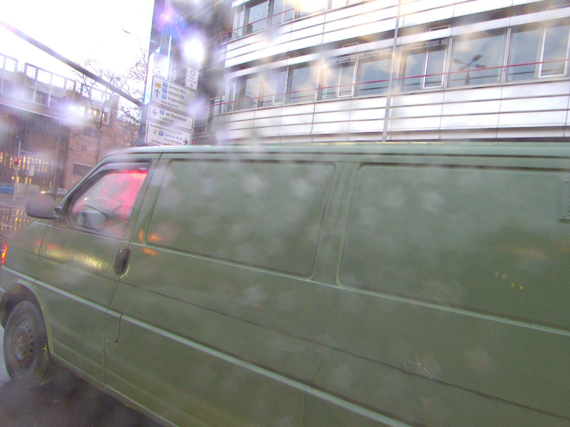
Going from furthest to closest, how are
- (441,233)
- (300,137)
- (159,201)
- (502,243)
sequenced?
(159,201) → (300,137) → (441,233) → (502,243)

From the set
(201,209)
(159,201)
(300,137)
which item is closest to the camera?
(300,137)

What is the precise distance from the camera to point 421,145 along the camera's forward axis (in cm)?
147

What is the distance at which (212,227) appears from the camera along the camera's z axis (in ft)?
5.67

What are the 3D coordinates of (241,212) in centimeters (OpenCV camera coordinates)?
(-21, 0, 165)

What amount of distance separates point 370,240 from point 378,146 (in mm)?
419

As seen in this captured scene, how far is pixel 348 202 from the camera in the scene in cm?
141

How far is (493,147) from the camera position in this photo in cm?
134

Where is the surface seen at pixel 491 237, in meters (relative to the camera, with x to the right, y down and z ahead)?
(0.67, 0.08, 1.14)

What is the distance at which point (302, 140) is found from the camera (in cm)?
171

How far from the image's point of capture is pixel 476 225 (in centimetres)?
116

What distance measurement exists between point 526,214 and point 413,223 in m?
0.35

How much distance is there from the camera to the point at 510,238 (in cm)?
112

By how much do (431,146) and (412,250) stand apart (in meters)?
0.42

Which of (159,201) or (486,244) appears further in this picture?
(159,201)

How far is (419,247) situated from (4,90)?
76.1m

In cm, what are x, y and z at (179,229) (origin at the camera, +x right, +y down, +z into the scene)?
(-58, 8, 195)

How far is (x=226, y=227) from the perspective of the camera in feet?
5.38

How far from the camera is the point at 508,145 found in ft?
4.39

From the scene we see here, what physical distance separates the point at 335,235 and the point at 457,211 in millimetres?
472

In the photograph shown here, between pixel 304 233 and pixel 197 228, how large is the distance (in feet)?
2.28

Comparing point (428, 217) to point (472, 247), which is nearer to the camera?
point (472, 247)

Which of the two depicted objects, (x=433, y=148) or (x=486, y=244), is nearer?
(x=486, y=244)
